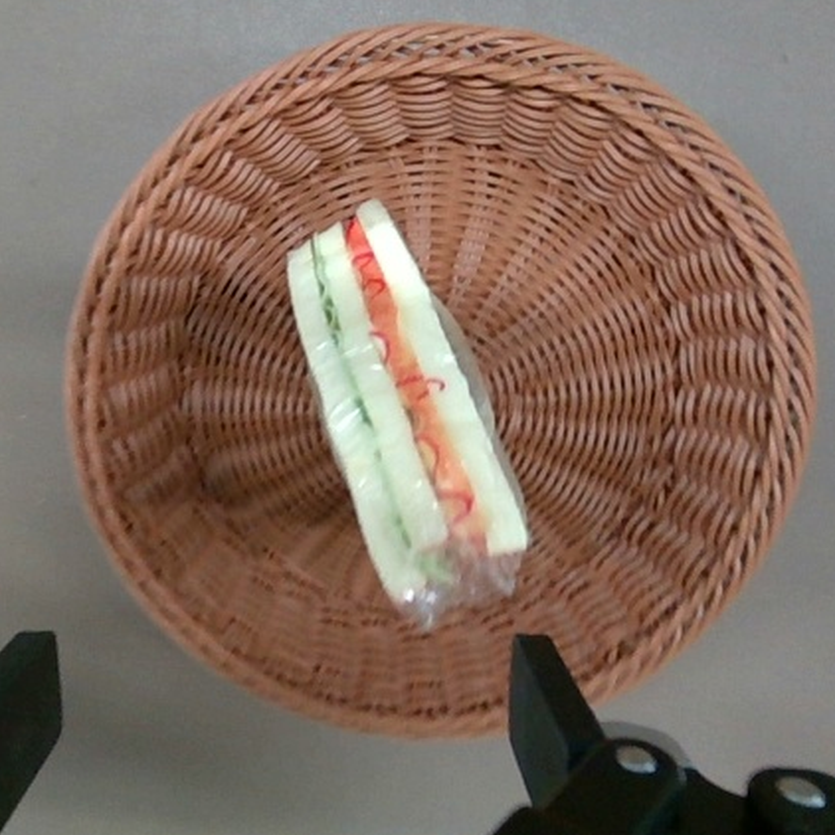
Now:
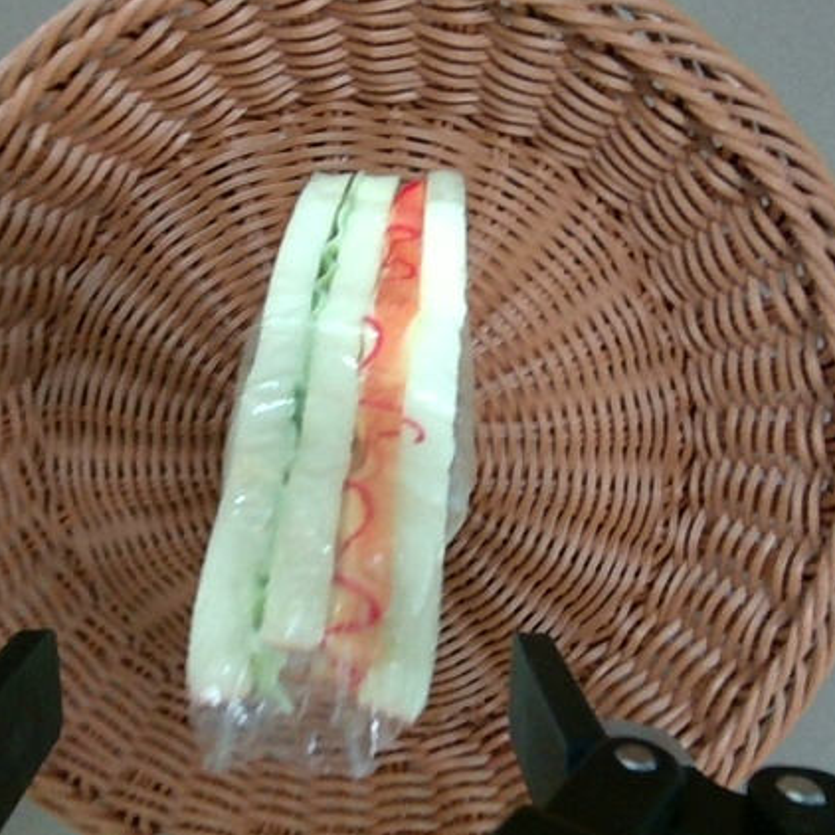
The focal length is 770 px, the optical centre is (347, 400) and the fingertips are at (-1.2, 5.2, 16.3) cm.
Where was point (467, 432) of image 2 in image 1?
[469, 365]
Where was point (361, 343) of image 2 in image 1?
[377, 351]
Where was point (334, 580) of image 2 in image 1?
[436, 497]
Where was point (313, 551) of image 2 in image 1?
[414, 488]
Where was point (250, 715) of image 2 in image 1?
[433, 593]
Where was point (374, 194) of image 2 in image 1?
[333, 247]
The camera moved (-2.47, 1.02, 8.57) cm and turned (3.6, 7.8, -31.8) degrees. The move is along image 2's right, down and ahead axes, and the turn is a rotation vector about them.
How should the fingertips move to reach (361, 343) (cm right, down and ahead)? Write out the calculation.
In image 1: (377, 351)
Lens distortion: small
Corrected for the turn = (377, 351) rotated by (-3.6, -7.8, 31.8) degrees = (286, 392)
Disparity in x = 286 - 361 = -75 px
Pixels from centre = 286 - 347 = -61 px
Depth = (focal length · move right - pixels from centre · move ahead) / disparity = (770 · (-2.47) - (-61) · 8.57) / (-75) = (-1901.9 - (-522.77)) / (-75) = -1379.13 / (-75) = 18.4 cm
Right of the camera = (x - centre x) · depth / focal length = (361 - 347) · 18.4 / 770 = 0.3 cm
Down from the camera = (y - centre y) · depth / focal length = (343 - 400) · 18.4 / 770 = -1.4 cm
From the fingertips = (right, down, depth) - fingertips = (0.3, -1.4, 18.4) - (-1.2, 5.2, 16.3) = (1.5, -6.6, 2.1) cm
Is that point where the fingertips would close? no
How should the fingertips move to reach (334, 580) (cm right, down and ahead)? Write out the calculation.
In image 1: (436, 497)
Lens distortion: small
Corrected for the turn = (436, 497) rotated by (-3.6, -7.8, 31.8) degrees = (258, 548)
Disparity in x = 258 - 334 = -76 px
Pixels from centre = 258 - 347 = -89 px
Depth = (focal length · move right - pixels from centre · move ahead) / disparity = (770 · (-2.47) - (-89) · 8.57) / (-76) = (-1901.9 - (-762.73)) / (-76) = -1139.17 / (-76) = 15.0 cm
Right of the camera = (x - centre x) · depth / focal length = (334 - 347) · 15.0 / 770 = -0.3 cm
Down from the camera = (y - centre y) · depth / focal length = (580 - 400) · 15.0 / 770 = 3.5 cm
From the fingertips = (right, down, depth) - fingertips = (-0.3, 3.5, 15.0) - (-1.2, 5.2, 16.3) = (0.9, -1.7, -1.3) cm
Is that point where the fingertips would close? no
